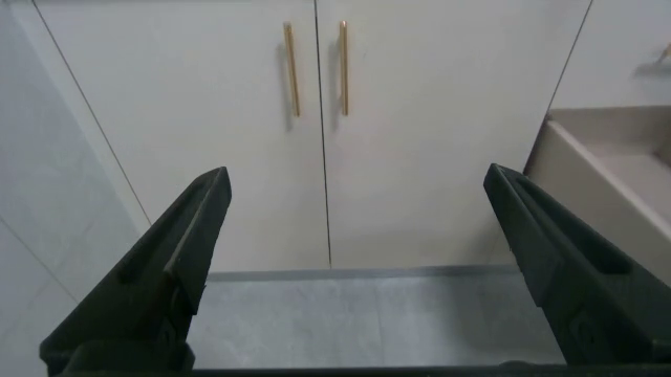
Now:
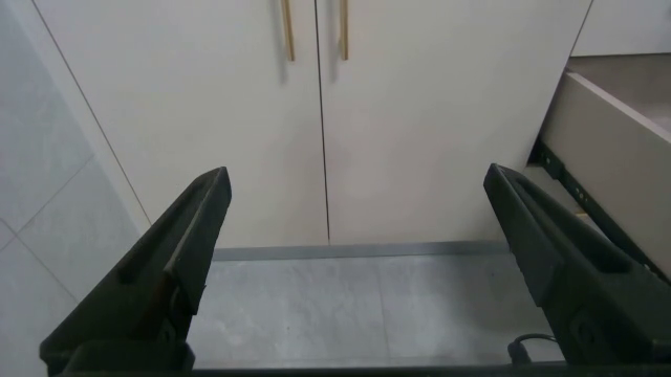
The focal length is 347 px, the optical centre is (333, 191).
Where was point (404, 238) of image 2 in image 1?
[400, 263]
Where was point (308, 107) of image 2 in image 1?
[312, 152]
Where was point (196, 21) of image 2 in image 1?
[212, 83]
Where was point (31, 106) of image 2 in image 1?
[64, 158]
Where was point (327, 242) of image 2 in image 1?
[328, 266]
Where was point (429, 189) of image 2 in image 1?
[423, 220]
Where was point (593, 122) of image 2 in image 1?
[569, 170]
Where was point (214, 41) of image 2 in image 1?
[227, 99]
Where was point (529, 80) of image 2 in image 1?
[513, 129]
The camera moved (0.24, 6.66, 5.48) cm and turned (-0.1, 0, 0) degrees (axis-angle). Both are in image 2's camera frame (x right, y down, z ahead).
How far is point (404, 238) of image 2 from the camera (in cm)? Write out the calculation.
In image 1: (400, 263)
Lens distortion: small
Without the rotation = (400, 263) rotated by (0.1, 0, 0) degrees = (400, 262)
Disparity in y = 262 - 238 = 24 px
Pixels from centre = 262 - 191 = 71 px
Depth = (focal length * move down - pixels from centre * move ahead) / disparity = (347 * 6.66 - 71 * 5.48) / 24 = (2311.02 - 389.08) / 24 = 1921.94 / 24 = 80.1 cm
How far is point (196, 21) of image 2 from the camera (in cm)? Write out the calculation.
In image 1: (212, 83)
Lens distortion: small
Without the rotation = (212, 83) rotated by (0.1, 0, 0) degrees = (212, 82)
Disparity in y = 82 - 21 = 61 px
Pixels from centre = 82 - 191 = -109 px
Depth = (focal length * move down - pixels from centre * move ahead) / disparity = (347 * 6.66 - (-109) * 5.48) / 61 = (2311.02 - (-597.32)) / 61 = 2908.34 / 61 = 47.7 cm
